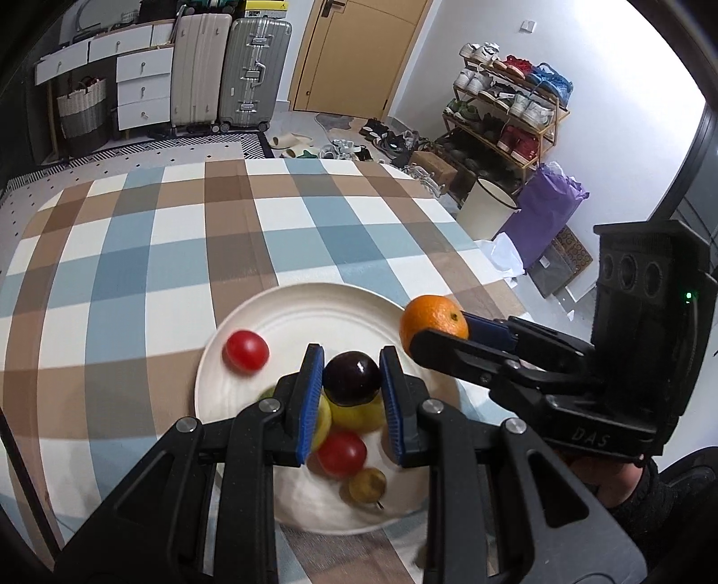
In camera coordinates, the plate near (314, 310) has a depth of 23.2 cm.
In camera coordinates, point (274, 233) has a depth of 29.6 cm.
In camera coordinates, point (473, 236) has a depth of 122.1 cm.
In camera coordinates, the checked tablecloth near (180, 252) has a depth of 24.0 cm.
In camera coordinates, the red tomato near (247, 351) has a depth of 17.3 cm.
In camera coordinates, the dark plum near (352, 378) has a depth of 11.3 cm.
